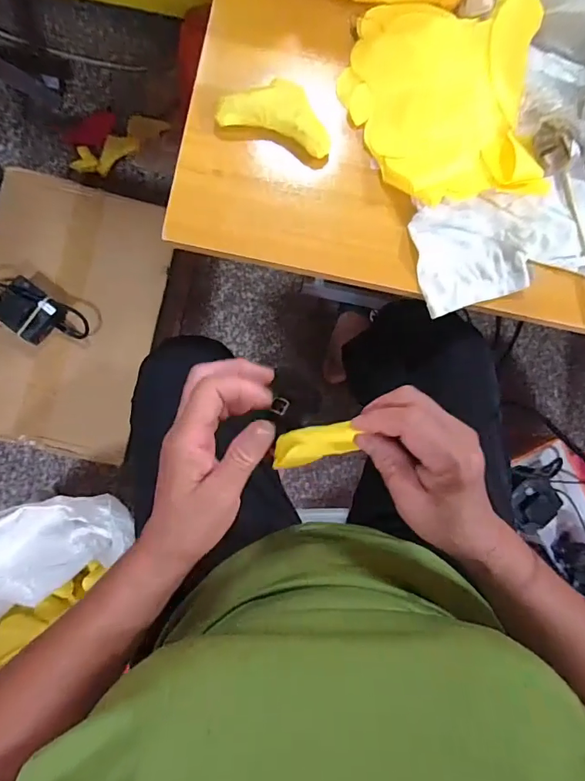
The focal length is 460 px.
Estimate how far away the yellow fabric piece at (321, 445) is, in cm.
31.7
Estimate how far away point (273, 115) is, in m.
0.414
